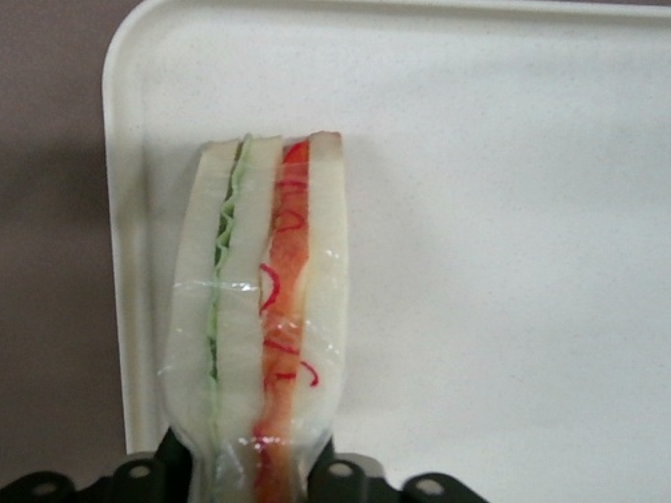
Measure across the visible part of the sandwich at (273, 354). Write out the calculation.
True size ≈ 4.8 cm
Edges: (166, 348), (344, 359)
Apparent size = √((344 − 166)² + (359 − 348)²) = 178 px
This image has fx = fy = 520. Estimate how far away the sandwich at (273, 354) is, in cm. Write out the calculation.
Depth = focal length × true size / apparent size = 520 × 4.8 / 178 = 14.0 cm
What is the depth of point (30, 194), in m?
0.19
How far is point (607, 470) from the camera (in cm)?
23.9
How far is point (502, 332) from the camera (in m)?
0.22
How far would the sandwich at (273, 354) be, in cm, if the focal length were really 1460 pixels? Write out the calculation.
Depth = focal length × true size / apparent size = 1460 × 4.8 / 178 = 39.4 cm
